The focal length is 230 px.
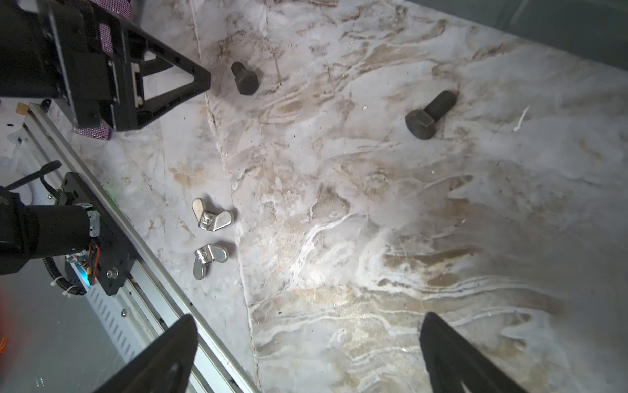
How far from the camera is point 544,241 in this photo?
155mm

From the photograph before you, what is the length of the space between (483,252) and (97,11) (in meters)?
0.312

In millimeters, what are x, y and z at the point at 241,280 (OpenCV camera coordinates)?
(-77, 82, 238)

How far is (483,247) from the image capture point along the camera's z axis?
0.547 ft

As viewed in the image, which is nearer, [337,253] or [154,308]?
[337,253]

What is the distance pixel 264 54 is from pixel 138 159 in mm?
220

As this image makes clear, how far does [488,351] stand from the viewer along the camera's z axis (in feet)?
0.534

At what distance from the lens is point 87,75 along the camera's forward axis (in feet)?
0.458

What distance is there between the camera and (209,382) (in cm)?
24.5

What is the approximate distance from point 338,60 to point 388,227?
0.148 meters

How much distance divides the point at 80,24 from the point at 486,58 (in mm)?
269

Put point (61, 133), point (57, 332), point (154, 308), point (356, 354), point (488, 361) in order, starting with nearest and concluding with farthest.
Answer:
point (488, 361) → point (356, 354) → point (154, 308) → point (57, 332) → point (61, 133)

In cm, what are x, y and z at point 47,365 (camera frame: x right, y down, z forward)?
(-42.4, 25.0, 35.3)

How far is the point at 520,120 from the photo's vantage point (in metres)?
0.163

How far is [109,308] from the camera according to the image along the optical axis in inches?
12.05

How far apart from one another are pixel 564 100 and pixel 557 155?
3.4 centimetres

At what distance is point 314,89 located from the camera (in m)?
0.219

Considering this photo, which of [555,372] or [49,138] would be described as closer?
[555,372]

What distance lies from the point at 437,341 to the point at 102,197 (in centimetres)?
44.0

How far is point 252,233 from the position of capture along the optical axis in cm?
23.6

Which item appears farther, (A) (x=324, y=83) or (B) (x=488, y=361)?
(A) (x=324, y=83)

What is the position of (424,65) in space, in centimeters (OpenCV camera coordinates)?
(9.0, -9.9, 18.6)

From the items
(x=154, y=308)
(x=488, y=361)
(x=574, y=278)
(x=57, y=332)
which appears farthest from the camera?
(x=57, y=332)
